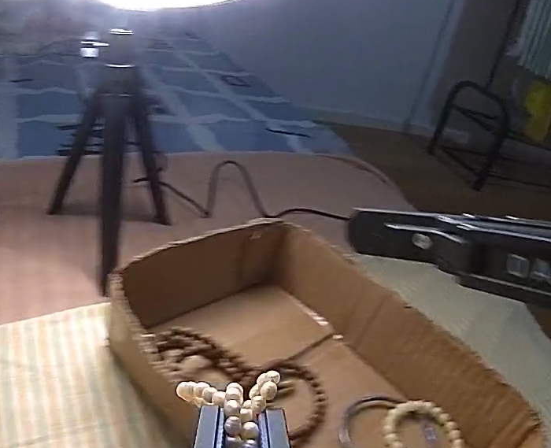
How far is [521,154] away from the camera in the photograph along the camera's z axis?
248.4cm

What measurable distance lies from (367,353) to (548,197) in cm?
228.3

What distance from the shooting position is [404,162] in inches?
76.02

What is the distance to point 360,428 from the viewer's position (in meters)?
0.301

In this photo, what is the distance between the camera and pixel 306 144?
31.38 inches

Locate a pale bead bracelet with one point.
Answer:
[422, 435]

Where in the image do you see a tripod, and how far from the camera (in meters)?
(115,116), 0.350 meters

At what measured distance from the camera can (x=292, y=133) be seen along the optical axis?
0.825m

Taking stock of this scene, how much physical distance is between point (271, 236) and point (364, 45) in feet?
5.976

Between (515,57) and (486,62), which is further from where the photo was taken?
(486,62)

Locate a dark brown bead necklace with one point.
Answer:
[186,349]

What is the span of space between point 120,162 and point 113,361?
15.1 centimetres

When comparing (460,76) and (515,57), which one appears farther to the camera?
(460,76)

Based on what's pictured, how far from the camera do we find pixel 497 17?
2.161 m

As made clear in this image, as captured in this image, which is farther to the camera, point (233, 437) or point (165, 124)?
point (165, 124)

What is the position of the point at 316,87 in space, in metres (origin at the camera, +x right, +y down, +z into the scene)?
(0.179, -0.583, 2.007)

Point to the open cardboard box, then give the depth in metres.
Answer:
(402, 313), 0.342 metres

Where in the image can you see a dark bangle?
[375, 439]

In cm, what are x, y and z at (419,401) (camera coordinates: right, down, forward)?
(10.5, 12.2, 32.0)

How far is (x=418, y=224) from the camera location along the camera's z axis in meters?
0.177

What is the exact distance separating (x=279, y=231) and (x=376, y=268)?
14.3 centimetres

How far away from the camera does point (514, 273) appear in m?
0.113
